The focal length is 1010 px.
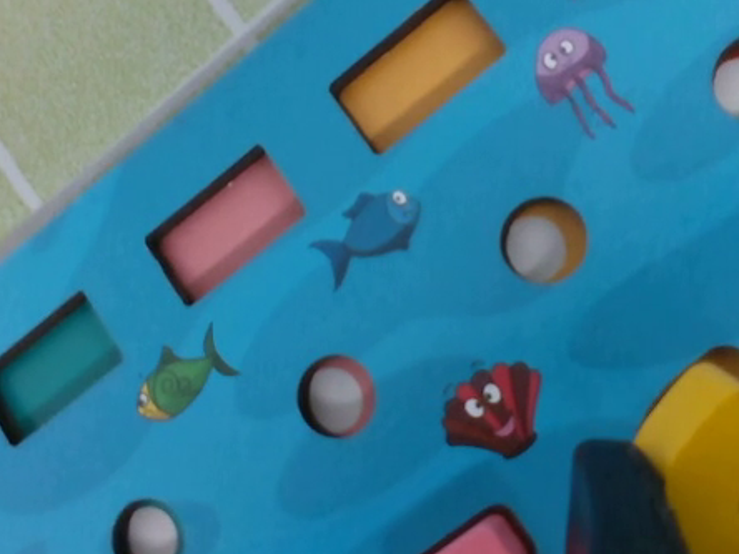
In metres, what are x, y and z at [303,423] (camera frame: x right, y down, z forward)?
(-0.010, 0.023, 0.162)

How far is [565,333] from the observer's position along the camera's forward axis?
0.492 ft

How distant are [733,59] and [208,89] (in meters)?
0.085

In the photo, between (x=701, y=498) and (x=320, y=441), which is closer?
(x=701, y=498)

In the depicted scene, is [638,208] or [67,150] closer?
[638,208]

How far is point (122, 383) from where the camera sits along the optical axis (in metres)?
0.174

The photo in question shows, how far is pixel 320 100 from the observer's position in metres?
0.167

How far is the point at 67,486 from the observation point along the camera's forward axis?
17.5 centimetres

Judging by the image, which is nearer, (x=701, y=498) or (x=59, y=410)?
(x=701, y=498)

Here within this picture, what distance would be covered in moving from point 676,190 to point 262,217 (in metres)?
0.068

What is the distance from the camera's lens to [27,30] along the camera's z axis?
0.668ft

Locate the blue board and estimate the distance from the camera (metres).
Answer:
(649, 190), 0.148 metres

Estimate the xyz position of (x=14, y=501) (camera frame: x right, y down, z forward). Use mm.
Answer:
(-61, 39, 179)

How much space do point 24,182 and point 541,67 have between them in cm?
10.4

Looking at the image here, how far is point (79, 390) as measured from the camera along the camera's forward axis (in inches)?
7.09

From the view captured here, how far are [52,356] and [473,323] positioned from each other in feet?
0.255

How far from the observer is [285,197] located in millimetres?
171

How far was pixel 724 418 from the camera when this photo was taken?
11.8cm
